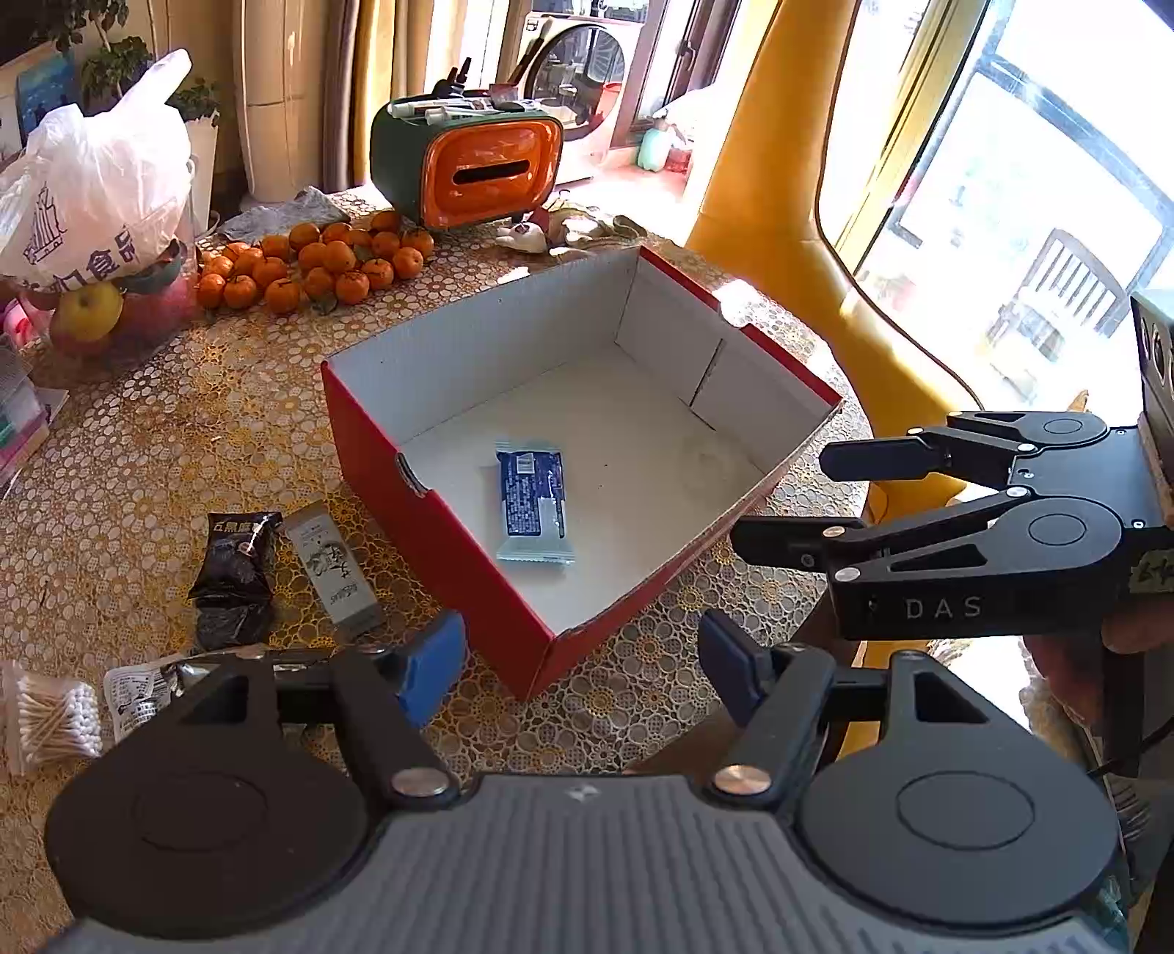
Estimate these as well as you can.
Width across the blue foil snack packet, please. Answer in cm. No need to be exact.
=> 4
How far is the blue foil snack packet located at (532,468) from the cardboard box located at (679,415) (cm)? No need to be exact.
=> 15
